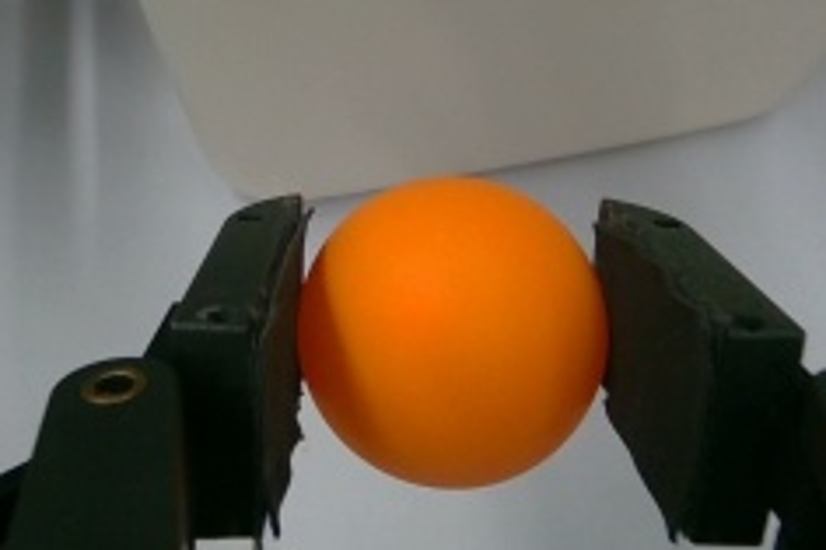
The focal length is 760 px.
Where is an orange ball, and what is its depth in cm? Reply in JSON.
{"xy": [453, 313], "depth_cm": 7.4}
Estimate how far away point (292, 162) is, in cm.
26.0
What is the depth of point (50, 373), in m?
0.263
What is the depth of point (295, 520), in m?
0.243
